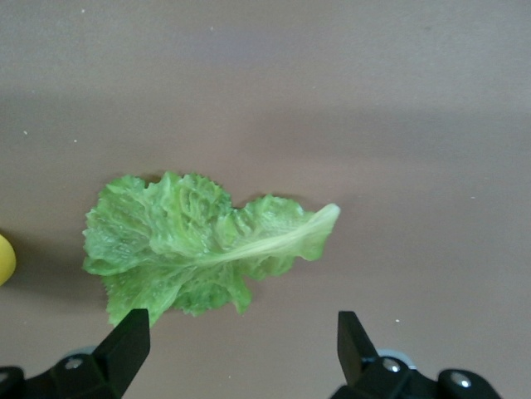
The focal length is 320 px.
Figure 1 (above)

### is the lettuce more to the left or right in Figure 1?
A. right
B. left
B. left

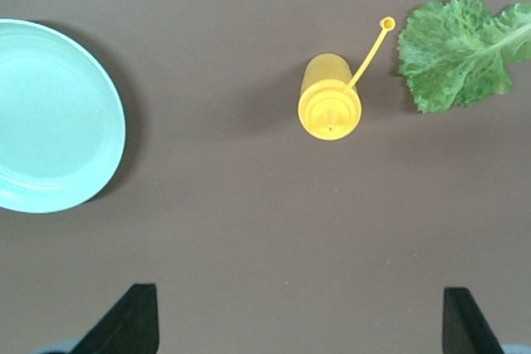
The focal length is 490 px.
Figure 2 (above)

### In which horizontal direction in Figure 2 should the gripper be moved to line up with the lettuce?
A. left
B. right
B. right

